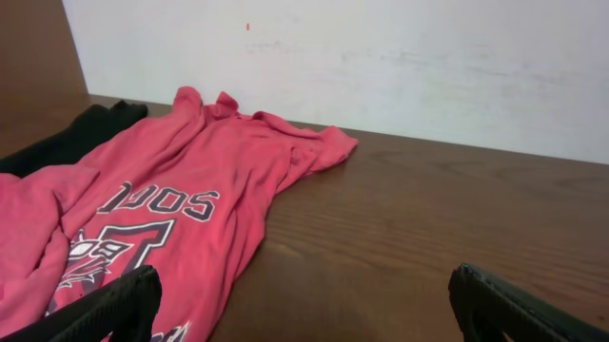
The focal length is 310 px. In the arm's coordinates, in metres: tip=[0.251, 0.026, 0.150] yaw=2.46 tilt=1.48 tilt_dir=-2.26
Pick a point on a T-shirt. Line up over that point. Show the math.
T-shirt: at (195, 167)
Going straight down, the gripper lands: below the image
Gap right in the image ≈ -0.128 m
Gap up in the image ≈ 0.276 m
Image right, in the arm's axes = (cos(yaw), sin(yaw)) = (cos(2.46), sin(2.46)) = (-0.777, 0.630)
Image up, in the arm's axes = (-sin(yaw), cos(yaw)) = (-0.630, -0.777)
Move = gap right × image right + gap up × image up = -0.128 × (-0.777, 0.630) + 0.276 × (-0.630, -0.777) = (-0.074, -0.295) m
New position = tip + move = (0.251, 0.026) + (-0.074, -0.295) = (0.177, -0.269) m
Distance to move = √((-0.074)² + (-0.295)²) = 0.304 m
Lined up before the move (within 0.02 m)? 0.304 ≥ 0.02, so no
